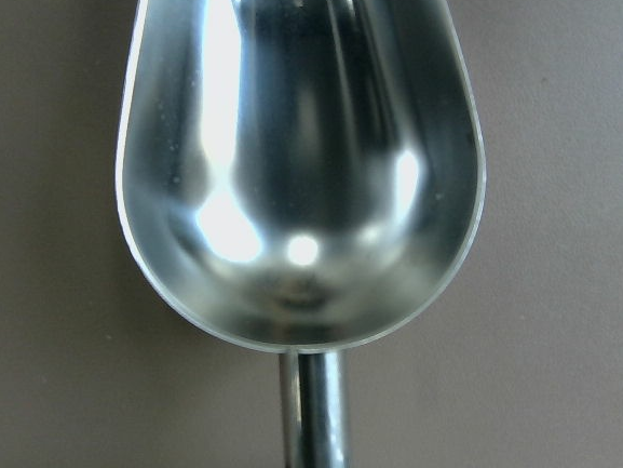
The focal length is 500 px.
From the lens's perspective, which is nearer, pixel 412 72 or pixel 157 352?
pixel 412 72

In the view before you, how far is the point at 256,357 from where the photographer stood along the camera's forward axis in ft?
0.583

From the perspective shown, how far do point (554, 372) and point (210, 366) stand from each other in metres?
0.123

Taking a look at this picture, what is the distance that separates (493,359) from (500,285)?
0.027 metres

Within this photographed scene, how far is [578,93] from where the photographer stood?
0.559ft

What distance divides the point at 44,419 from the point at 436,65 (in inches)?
7.05

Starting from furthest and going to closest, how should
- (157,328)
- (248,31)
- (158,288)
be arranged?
(157,328), (248,31), (158,288)

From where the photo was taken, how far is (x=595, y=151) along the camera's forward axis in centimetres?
17.3

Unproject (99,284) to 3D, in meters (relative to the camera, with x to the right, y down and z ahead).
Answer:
(-0.074, 0.018, 0.174)

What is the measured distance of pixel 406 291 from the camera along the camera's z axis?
13.8 cm

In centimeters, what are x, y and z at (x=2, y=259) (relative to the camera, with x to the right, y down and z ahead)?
(-10.7, 0.9, 17.2)

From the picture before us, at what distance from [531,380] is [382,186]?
9.4 cm

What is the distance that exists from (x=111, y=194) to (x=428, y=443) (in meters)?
0.143

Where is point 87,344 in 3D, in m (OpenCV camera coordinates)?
(-0.079, 0.039, 0.176)

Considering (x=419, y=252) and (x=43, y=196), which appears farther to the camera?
(x=43, y=196)

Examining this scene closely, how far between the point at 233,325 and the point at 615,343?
140 millimetres

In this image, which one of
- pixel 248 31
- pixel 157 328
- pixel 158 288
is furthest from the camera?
pixel 157 328

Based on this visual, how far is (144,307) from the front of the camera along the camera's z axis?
0.175 meters

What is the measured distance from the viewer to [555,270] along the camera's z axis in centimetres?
17.7

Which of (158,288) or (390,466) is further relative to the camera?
(390,466)

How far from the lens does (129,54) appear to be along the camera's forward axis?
16.6cm

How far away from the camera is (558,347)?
0.180 metres

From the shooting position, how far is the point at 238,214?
0.482 ft
